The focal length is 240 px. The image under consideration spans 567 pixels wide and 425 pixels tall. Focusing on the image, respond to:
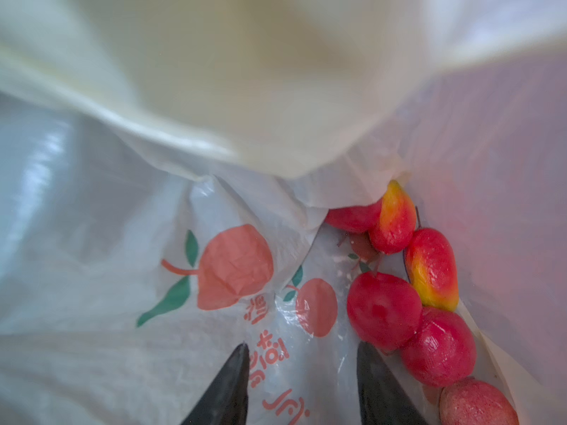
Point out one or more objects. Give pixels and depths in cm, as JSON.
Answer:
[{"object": "pinkish peach", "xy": [476, 404], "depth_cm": 18.1}]

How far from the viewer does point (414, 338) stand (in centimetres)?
18.7

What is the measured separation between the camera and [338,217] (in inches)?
8.84

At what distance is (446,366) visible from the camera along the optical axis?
0.173m

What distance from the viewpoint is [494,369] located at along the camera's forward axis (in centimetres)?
23.6

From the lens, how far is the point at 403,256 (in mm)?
245

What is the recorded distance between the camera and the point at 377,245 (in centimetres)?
23.1

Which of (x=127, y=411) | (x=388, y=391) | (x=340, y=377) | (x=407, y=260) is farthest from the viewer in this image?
(x=407, y=260)

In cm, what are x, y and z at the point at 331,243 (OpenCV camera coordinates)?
(4.9, 3.0, 23.7)

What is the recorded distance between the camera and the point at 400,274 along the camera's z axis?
0.796 ft

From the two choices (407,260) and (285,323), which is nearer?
(285,323)

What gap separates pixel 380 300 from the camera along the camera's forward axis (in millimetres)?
187

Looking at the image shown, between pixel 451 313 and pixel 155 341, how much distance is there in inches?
9.66

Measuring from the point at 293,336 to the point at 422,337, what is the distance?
106 mm

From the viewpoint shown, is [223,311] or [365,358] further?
[223,311]

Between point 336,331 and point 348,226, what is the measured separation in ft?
0.297

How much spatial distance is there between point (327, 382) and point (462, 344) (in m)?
0.113

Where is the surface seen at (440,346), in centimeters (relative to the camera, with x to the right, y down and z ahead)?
(12.5, 9.9, 17.6)
